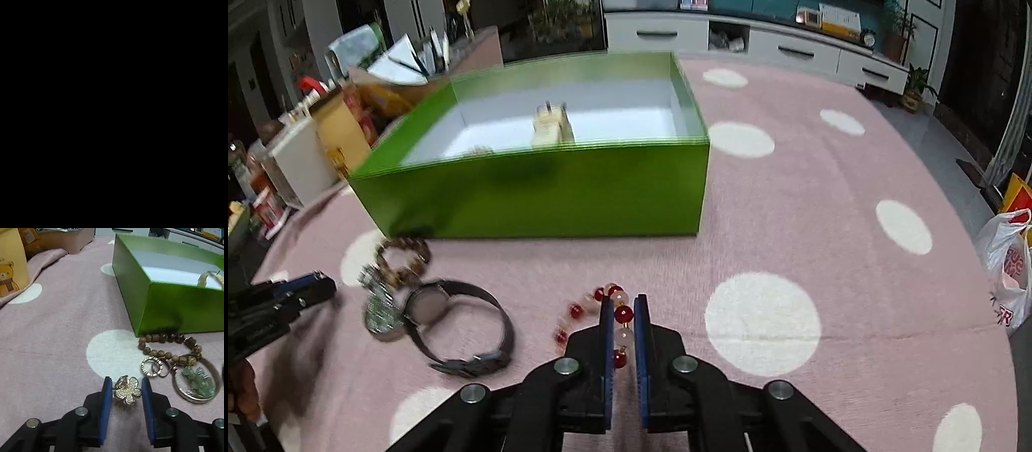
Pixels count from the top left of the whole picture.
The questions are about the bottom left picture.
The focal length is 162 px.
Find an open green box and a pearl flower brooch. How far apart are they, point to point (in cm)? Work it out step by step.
Open green box: at (205, 305), depth ≈ 17.0 cm
Pearl flower brooch: at (127, 392), depth ≈ 11.5 cm
Difference across the image ≈ 12.1 cm
Depth difference = 17.0 − 11.5 = 5.5 cm
Straight-line distance = √(difference across the image² + depth difference²) = √(12.1² + 5.5²) = 13.3 cm
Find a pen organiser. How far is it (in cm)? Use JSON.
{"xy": [71, 236], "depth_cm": 30.9}
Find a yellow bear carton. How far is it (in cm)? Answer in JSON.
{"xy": [6, 262], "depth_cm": 17.5}
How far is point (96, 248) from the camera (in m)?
0.39
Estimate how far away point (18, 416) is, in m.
0.11
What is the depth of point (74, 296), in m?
0.23
